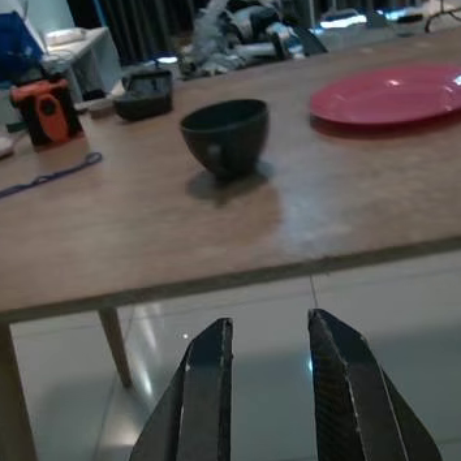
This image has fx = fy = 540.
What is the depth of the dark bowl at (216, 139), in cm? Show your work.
True size ≈ 8.6 cm
Edge pixels: (185, 139), (266, 139)
Size in the image = 266 - 185 = 81 px
Depth = focal length · true size / size in the image = 540 · 8.6 / 81 = 57.3 cm
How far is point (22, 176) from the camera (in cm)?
74.7
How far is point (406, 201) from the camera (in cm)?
47.8
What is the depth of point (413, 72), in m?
0.744
